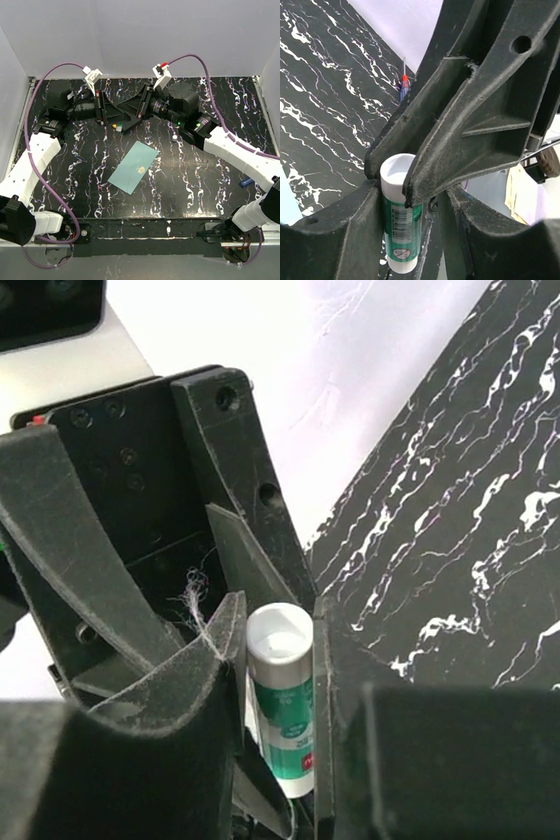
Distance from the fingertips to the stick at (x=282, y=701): 25mm.
